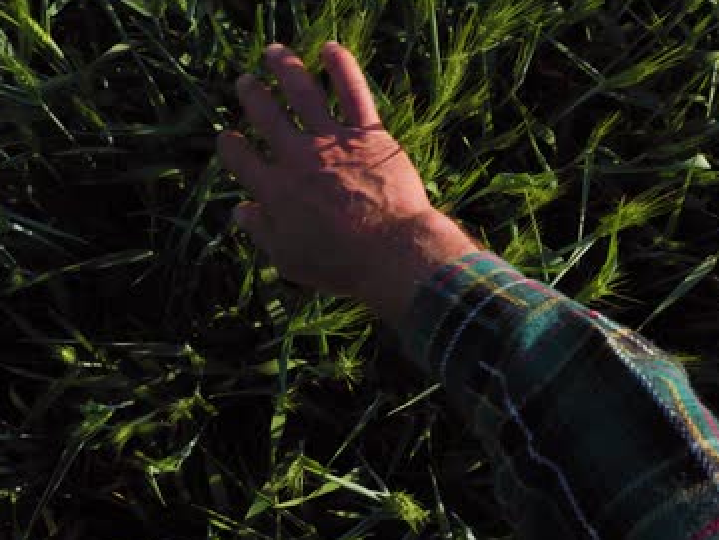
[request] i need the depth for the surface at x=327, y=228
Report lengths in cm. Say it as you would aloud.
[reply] Ninety-one centimetres
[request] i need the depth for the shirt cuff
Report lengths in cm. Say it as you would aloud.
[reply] Eighty-three centimetres
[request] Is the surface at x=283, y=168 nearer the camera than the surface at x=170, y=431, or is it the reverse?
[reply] The surface at x=283, y=168
